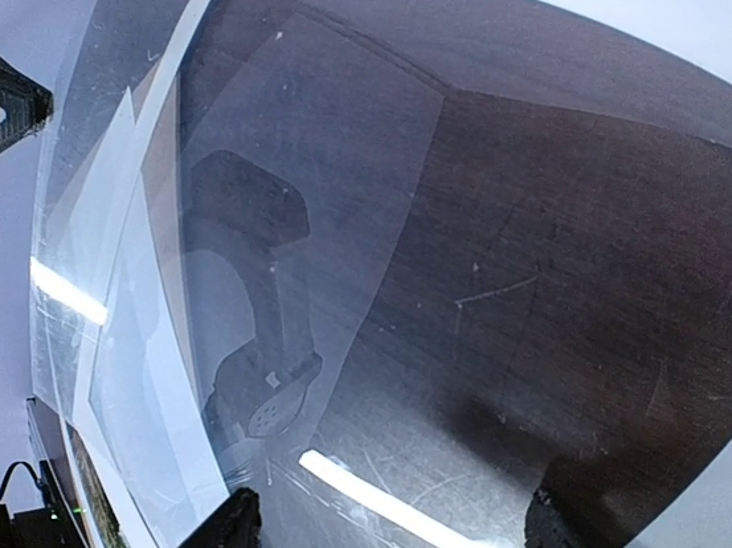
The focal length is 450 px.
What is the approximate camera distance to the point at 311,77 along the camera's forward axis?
0.456 feet

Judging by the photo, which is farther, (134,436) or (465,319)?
(134,436)

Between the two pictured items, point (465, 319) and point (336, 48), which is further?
point (336, 48)

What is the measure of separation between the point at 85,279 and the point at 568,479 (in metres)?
0.316

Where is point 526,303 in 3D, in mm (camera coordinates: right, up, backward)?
(35, -7, -95)

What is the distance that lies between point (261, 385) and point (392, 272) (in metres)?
0.067

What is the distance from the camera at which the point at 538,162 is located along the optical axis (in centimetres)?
9.3

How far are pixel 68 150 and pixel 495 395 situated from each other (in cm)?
41.5

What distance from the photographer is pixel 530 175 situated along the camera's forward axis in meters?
0.094

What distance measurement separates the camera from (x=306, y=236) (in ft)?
0.450

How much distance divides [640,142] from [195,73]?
19.1cm

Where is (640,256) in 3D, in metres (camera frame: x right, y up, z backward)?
(0.055, 0.004, -0.079)

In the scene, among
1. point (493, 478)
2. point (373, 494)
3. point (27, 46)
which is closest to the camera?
point (493, 478)

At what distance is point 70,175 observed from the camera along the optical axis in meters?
0.325

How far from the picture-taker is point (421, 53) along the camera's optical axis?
4.42 inches

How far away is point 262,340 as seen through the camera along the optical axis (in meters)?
0.149

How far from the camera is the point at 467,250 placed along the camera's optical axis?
0.104 metres

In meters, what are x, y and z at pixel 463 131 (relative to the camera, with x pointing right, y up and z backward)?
(0.024, 0.035, -0.105)

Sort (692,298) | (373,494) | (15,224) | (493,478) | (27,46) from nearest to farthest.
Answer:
(692,298) → (493,478) → (373,494) → (27,46) → (15,224)

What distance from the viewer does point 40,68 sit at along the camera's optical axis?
15.68 inches

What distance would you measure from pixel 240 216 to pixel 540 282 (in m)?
0.109

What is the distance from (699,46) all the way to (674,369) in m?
0.069

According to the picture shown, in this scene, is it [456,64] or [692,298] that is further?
[456,64]
